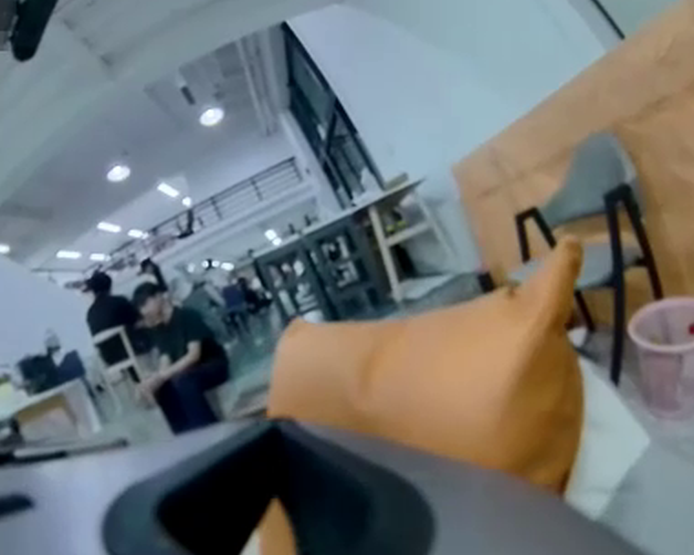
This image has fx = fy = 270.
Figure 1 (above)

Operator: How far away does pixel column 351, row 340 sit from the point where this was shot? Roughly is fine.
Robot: ~1 foot.
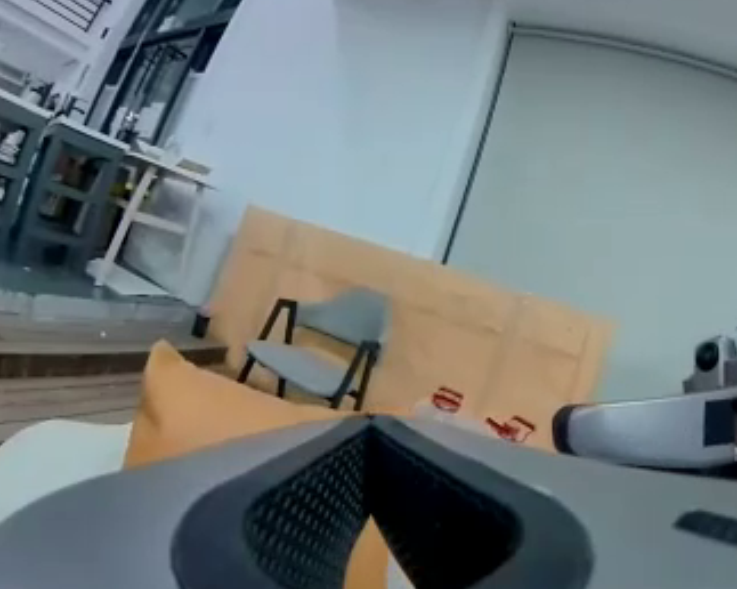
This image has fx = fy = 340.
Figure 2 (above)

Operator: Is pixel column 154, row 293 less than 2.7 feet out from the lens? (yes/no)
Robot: No.
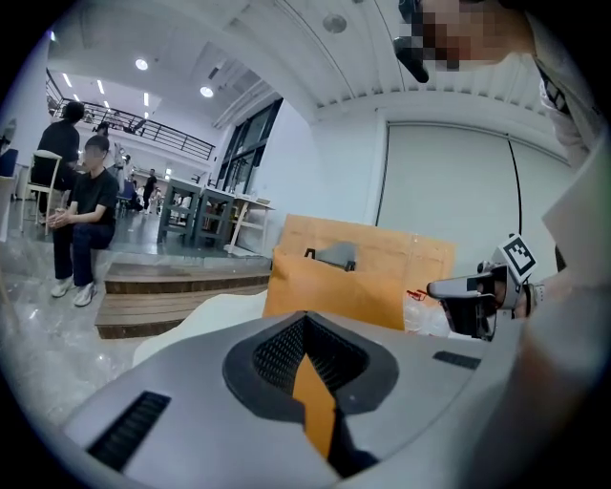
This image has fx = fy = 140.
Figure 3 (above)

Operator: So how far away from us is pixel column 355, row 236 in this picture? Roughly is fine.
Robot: ~5 feet.
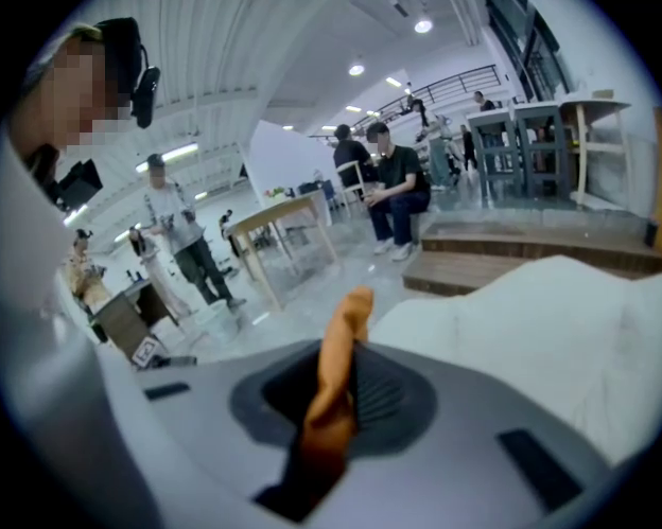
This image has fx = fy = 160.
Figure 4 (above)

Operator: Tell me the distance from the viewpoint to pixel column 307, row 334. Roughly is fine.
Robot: ~3 feet.
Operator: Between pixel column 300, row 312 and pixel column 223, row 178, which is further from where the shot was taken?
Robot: Pixel column 223, row 178.
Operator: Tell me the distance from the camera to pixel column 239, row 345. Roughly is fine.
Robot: ~3 feet.
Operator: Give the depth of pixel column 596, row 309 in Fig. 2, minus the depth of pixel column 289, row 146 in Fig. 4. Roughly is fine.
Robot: -8 feet.
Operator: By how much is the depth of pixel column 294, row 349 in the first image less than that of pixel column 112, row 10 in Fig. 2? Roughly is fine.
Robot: 11 feet.
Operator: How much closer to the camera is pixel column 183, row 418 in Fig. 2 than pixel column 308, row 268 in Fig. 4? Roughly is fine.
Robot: 5 feet.
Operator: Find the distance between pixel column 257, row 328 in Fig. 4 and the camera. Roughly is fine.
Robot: ~4 feet.
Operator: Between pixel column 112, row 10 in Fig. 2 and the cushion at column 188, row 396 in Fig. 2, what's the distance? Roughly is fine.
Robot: ~24 feet.
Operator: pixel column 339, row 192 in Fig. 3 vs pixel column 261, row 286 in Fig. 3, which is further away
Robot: Pixel column 339, row 192 in Fig. 3.
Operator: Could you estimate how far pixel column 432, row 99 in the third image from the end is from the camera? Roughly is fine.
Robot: ~5 feet.
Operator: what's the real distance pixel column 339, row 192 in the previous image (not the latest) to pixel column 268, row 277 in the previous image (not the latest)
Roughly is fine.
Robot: ~4 feet.
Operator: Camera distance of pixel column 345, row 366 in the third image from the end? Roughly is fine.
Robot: ~5 feet.
